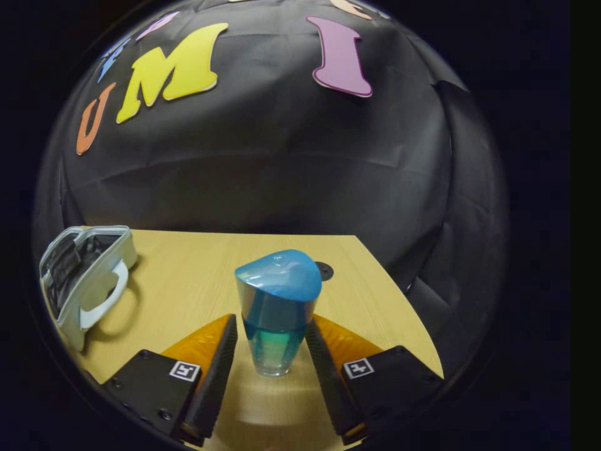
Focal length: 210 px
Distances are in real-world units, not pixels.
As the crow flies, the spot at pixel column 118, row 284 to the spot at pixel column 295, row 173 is 16.5 in.
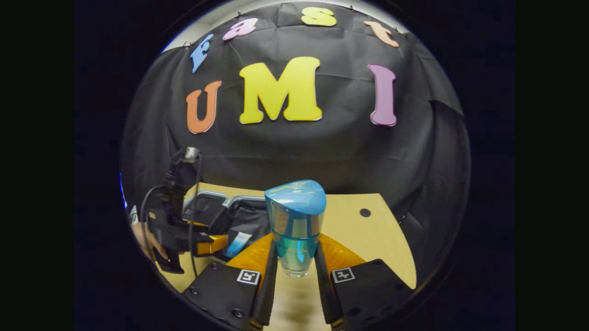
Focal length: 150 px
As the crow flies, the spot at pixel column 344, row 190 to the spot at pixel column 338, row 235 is 12.6 in.
